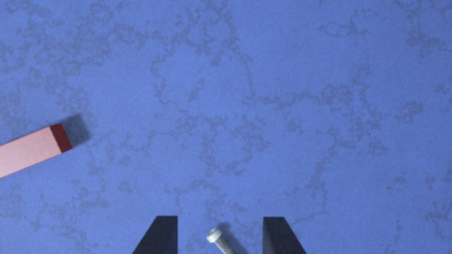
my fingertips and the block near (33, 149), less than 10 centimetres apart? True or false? False.
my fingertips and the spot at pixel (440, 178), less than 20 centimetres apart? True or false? False.
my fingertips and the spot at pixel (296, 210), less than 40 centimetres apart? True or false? True.
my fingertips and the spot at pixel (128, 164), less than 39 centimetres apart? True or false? True.
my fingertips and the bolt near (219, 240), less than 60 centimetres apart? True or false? True.
